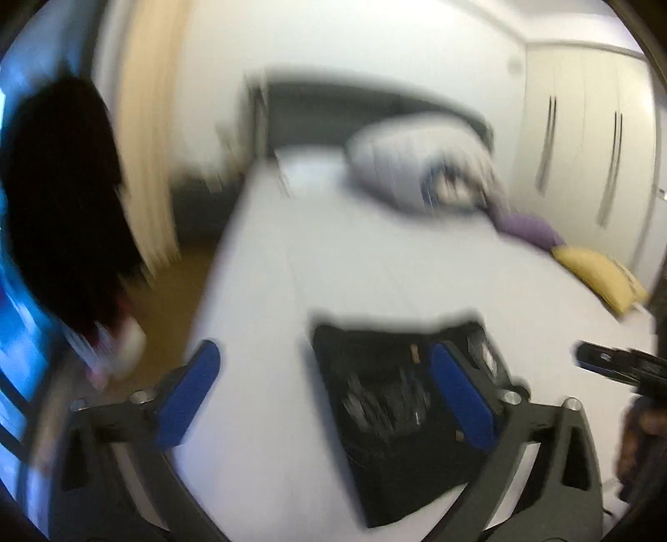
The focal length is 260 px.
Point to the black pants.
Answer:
(388, 417)

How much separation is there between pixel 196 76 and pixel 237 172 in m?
0.773

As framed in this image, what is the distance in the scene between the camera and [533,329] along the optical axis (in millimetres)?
419

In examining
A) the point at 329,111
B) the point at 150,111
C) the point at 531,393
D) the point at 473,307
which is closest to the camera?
the point at 531,393

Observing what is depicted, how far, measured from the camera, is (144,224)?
118.0 cm

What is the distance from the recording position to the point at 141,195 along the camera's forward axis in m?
1.114

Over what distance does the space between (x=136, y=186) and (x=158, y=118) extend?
45.4 cm

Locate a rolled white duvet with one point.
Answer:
[417,167]

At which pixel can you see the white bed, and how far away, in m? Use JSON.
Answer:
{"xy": [375, 271], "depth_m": 0.595}

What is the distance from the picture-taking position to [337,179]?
3.954 feet

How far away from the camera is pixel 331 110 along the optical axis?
4.580ft

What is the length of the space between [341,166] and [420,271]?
850 mm

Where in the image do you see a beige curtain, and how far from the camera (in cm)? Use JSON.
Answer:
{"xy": [146, 146], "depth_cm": 105.5}

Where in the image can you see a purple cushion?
(530, 227)

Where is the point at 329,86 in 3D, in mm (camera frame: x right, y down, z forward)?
(8, -1147, 1305)

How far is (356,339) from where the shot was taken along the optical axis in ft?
1.093

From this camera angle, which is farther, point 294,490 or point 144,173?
point 144,173

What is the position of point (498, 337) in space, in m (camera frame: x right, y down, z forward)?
(0.332, 0.131, 0.409)

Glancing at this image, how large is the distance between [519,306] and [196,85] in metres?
1.972

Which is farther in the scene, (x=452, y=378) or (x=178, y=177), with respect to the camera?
(x=178, y=177)

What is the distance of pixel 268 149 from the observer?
1474mm

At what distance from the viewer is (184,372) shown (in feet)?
0.257
